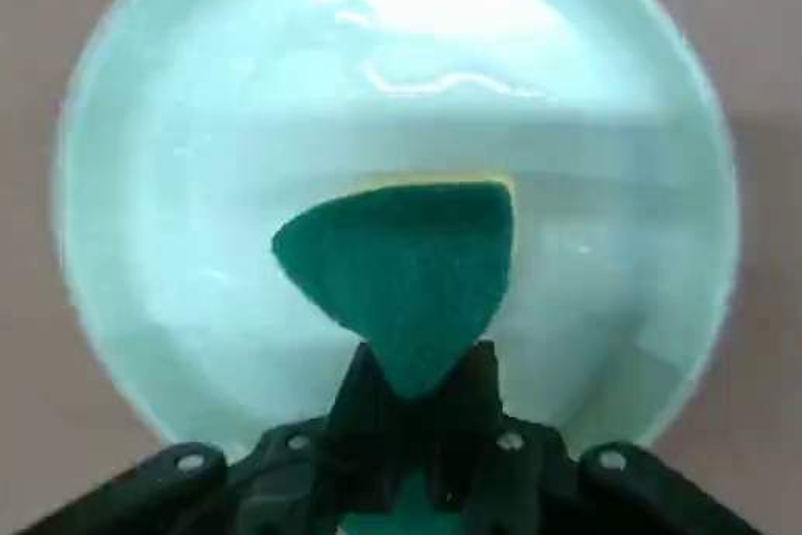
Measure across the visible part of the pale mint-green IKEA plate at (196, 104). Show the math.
Actual span ≈ 18.0 cm
Edges: (53, 171), (733, 158)
Apparent span = √((733 - 53)² + (171 - 158)²) = 680 px
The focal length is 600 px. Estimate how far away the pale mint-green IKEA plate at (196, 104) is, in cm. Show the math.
Depth = focal length × actual span / apparent span = 600 × 18.0 / 680 = 15.9 cm
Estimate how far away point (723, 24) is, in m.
0.158
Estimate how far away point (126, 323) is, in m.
0.176
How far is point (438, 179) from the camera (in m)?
0.170
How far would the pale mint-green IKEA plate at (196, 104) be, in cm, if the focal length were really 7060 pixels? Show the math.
Depth = focal length × actual span / apparent span = 7060 × 18.0 / 680 = 186.9 cm
